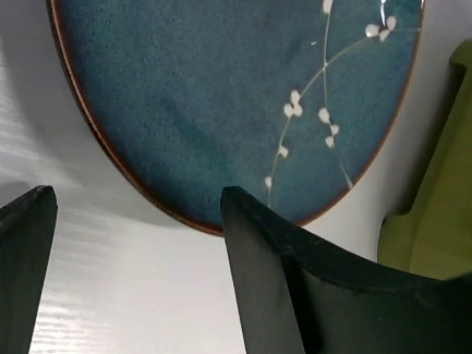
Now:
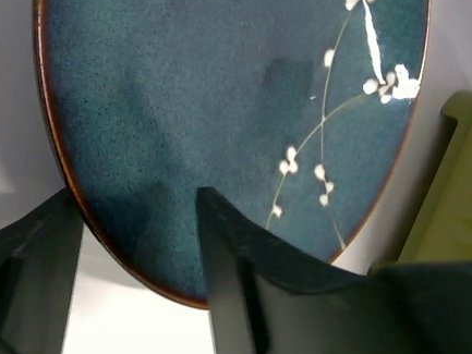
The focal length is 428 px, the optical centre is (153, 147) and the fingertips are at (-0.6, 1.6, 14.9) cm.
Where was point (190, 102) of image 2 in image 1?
[192, 44]
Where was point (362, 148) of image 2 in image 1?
[365, 92]
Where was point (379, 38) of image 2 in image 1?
out of view
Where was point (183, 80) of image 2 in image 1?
[185, 22]
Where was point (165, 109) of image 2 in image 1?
[168, 49]
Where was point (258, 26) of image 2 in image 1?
out of view
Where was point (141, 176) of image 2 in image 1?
[149, 109]
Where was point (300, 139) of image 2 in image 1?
[303, 84]
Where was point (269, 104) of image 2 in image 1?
[270, 48]
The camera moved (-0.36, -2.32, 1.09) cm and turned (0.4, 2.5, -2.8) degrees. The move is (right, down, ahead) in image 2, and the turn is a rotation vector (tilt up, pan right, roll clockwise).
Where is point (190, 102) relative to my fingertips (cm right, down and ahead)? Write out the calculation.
In image 1: (192, 44)
Lens distortion: small
Without the rotation = (192, 44) rotated by (-0.4, -2.5, 2.8) degrees = (178, 49)
Disparity in y = 49 - 102 = -53 px
Pixels from centre = 49 - 147 = -98 px
Depth = (focal length × move down - pixels from centre × move ahead) / disparity = (428 × (-2.32) - (-98) × 1.09) / (-53) = (-992.96 - (-106.82)) / (-53) = -886.14 / (-53) = 16.7 cm
Right of the camera = (x - centre x) × depth / focal length = (190 - 153) × 16.7 / 428 = 1.4 cm
Down from the camera = (y - centre y) × depth / focal length = (102 - 147) × 16.7 / 428 = -1.8 cm
Offset = (right, down, depth) - fingertips = (1.4, -1.8, 16.7) - (-0.6, 1.6, 14.9) = (2.0, -3.4, 1.8) cm
Would closing now pinch that exact spot? no
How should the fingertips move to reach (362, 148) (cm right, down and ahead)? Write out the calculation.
In image 1: (365, 92)
Lens distortion: small
Without the rotation = (365, 92) rotated by (-0.4, -2.5, 2.8) degrees = (344, 106)
Disparity in y = 106 - 148 = -42 px
Pixels from centre = 106 - 147 = -41 px
Depth = (focal length × move down - pixels from centre × move ahead) / disparity = (428 × (-2.32) - (-41) × 1.09) / (-42) = (-992.96 - (-44.69)) / (-42) = -948.27 / (-42) = 22.6 cm
Right of the camera = (x - centre x) × depth / focal length = (362 - 153) × 22.6 / 428 = 11.0 cm
Down from the camera = (y - centre y) × depth / focal length = (148 - 147) × 22.6 / 428 = 0.1 cm
Offset = (right, down, depth) - fingertips = (11.0, 0.1, 22.6) - (-0.6, 1.6, 14.9) = (11.6, -1.5, 7.7) cm
Would closing now pinch that exact spot? no
